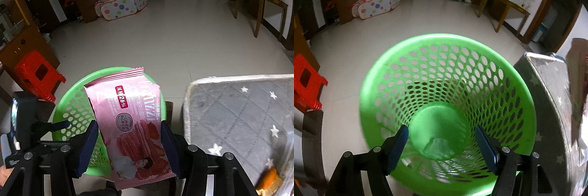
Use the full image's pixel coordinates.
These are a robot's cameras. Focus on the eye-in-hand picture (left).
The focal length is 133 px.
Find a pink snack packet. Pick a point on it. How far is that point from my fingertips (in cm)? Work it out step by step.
Where the fingertips would meet: at (129, 126), depth ≈ 12.9 cm
Pink snack packet: at (134, 130), depth ≈ 11.9 cm
Forward = object depth - fingertip depth = 11.9 - 12.9 = -1.0 cm
Right of the fingertips ≈ 0.5 cm
Down from the fingertips ≈ 0.1 cm
Straight-line distance = √(forward² + right² + down²) = √((-1.0)² + 0.5² + 0.1²) = 1.1 cm
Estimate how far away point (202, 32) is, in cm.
152.0
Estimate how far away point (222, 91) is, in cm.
20.5
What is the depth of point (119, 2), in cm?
224.6
